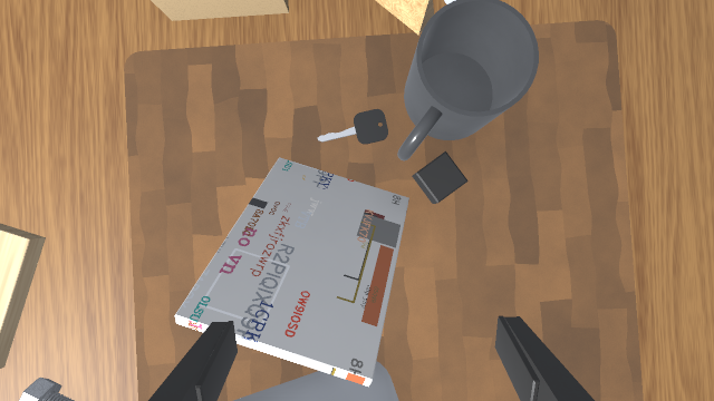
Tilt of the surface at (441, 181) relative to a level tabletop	0 degrees
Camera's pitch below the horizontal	88 degrees
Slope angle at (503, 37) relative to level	90 degrees
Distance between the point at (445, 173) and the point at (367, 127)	0.08 meters
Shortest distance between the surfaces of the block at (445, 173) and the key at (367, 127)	0.04 meters
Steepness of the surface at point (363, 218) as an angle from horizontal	47 degrees
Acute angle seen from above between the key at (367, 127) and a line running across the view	13 degrees
